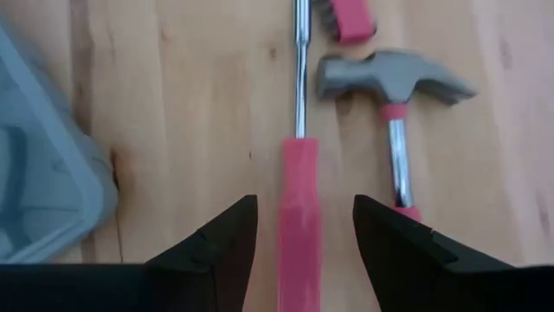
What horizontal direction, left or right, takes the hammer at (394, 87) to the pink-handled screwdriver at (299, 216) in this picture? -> Left.
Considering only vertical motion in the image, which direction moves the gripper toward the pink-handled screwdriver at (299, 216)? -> Down.
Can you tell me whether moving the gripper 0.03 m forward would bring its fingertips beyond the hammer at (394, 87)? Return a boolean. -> False
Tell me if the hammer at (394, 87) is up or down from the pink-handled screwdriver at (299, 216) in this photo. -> Up.
